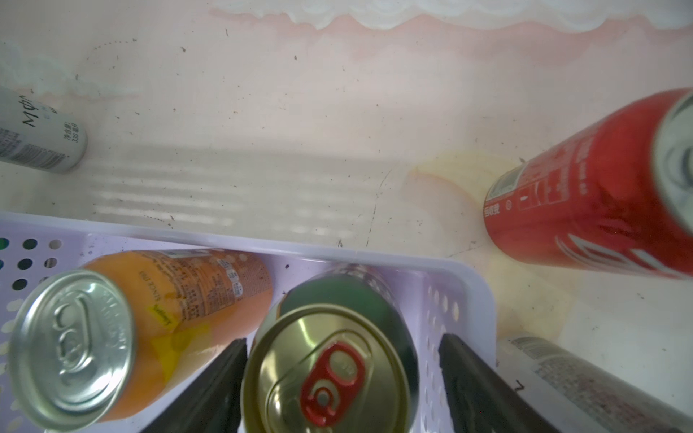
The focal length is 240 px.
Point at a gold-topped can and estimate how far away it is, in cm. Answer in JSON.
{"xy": [330, 376], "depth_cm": 7.7}
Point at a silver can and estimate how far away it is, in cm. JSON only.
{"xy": [73, 332], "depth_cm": 9.3}
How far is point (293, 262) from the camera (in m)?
0.201
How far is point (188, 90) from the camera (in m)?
0.240
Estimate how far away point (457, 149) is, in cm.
19.7
